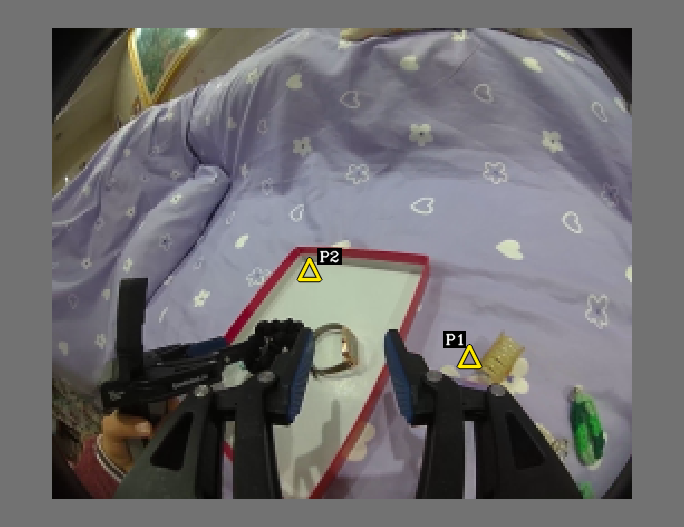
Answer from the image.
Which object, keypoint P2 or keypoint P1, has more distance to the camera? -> keypoint P2
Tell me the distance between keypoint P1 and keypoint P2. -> ~9.8 in
